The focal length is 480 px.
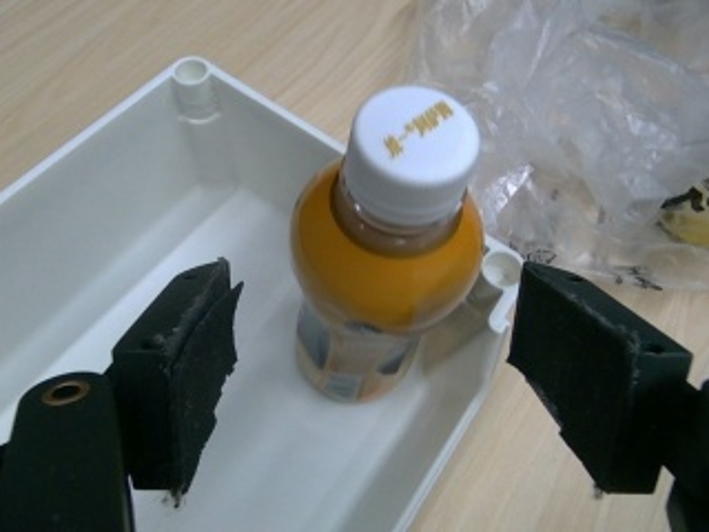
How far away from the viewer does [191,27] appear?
35.8cm

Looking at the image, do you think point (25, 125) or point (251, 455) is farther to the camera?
point (25, 125)

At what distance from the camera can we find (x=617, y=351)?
7.4cm

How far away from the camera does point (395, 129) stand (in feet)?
0.354

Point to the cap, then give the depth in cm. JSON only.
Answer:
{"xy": [415, 142], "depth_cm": 10.7}

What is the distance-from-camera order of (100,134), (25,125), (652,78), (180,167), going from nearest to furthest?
(100,134), (652,78), (180,167), (25,125)

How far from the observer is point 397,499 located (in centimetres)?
21.4

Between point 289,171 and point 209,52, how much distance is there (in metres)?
0.162

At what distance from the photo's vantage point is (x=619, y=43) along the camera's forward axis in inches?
9.52

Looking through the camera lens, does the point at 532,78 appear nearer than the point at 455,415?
No

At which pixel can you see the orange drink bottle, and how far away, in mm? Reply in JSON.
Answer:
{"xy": [384, 249], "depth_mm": 124}

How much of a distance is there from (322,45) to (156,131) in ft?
0.566

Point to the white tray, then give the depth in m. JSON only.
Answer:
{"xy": [29, 238], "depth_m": 0.210}

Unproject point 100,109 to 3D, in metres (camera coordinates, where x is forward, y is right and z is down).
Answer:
(0.316, -0.172, -0.106)

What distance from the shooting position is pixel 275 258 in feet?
0.906

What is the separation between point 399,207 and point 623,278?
8.12 inches

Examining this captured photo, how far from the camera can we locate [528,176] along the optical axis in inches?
10.79

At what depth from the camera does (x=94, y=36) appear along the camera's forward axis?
34.6cm

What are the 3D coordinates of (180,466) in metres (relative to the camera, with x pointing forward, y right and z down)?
(0.071, -0.026, 0.030)

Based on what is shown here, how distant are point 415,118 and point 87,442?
0.293 ft
